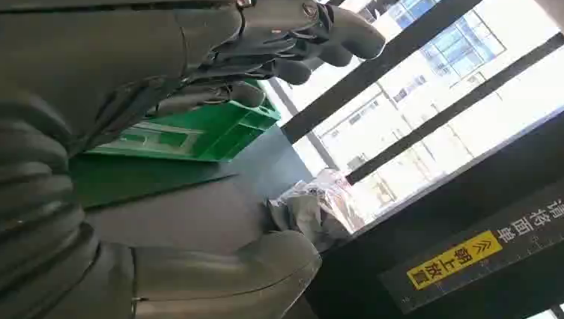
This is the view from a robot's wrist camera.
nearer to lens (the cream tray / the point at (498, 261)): Not in view
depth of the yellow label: 14 inches
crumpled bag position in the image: (314, 207)
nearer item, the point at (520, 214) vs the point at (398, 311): The point at (520, 214)
